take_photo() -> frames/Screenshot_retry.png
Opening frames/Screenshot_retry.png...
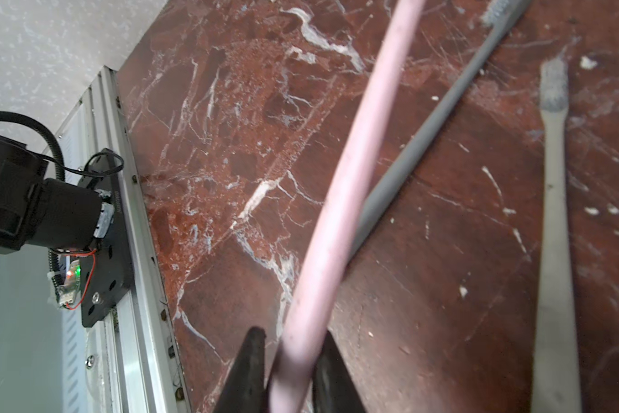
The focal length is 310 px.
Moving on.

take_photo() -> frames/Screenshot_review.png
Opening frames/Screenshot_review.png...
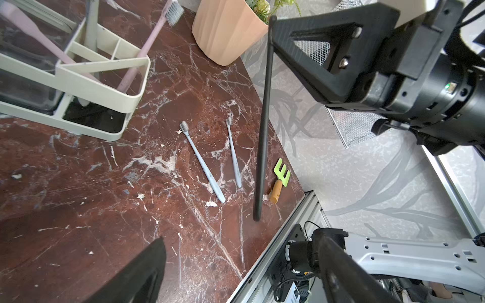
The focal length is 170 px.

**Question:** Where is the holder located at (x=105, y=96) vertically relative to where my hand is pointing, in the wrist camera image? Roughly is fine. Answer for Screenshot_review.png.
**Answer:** up 5 centimeters

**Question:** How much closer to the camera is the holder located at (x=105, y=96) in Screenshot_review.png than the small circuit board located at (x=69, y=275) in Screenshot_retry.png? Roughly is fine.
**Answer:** 15 centimeters

